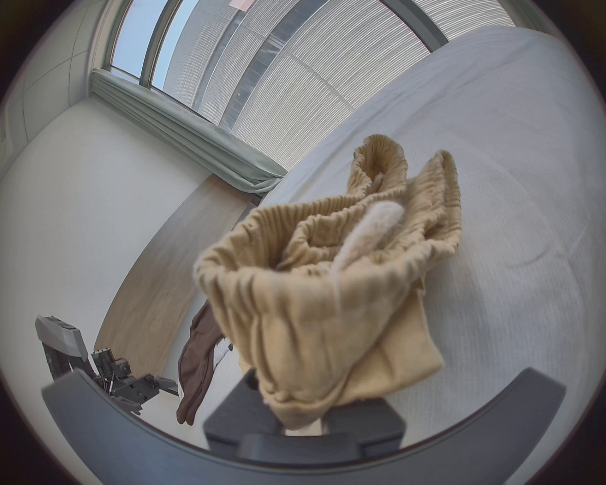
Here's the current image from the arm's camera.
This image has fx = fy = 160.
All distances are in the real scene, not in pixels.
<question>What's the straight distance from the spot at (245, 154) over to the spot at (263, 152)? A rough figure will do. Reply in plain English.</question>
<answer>The actual distance between the spot at (245, 154) and the spot at (263, 152) is close to 170mm.</answer>
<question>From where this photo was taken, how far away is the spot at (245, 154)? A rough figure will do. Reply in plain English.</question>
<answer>The estimated depth of the spot at (245, 154) from the camera is 1043mm.</answer>
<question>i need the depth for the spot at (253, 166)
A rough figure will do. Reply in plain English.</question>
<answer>The image puts the spot at (253, 166) at a depth of 1099mm.</answer>
